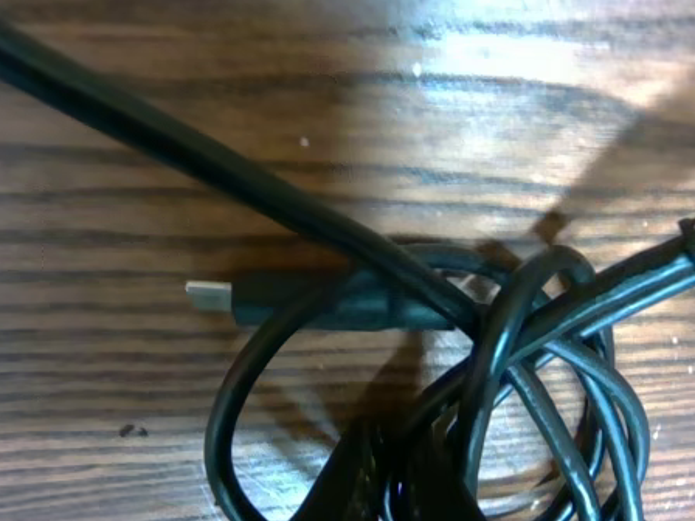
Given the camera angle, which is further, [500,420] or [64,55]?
[500,420]

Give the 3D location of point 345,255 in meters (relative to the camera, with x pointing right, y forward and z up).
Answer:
(0.000, 0.077, 0.001)

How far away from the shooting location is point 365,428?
8.5 cm

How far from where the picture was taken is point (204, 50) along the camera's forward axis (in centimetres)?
7.0

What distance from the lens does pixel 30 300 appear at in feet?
0.267

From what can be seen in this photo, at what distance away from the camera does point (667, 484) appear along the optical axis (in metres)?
0.110

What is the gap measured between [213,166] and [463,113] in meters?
0.038

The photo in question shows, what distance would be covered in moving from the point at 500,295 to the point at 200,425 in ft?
0.189

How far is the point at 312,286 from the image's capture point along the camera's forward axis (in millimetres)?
80

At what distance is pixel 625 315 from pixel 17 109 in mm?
89

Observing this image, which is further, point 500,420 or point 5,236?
point 500,420

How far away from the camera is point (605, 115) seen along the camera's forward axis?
7.7 cm

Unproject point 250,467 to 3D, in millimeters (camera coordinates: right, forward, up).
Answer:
(-18, 97, -39)

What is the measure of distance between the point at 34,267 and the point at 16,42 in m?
0.031

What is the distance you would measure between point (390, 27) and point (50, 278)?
0.062 meters

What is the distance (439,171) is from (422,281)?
0.058 feet

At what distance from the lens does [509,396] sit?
96 millimetres

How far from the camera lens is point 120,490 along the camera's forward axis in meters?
0.096

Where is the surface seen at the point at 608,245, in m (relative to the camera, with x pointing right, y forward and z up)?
(0.047, 0.086, 0.003)

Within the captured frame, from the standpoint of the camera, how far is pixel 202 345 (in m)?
0.086
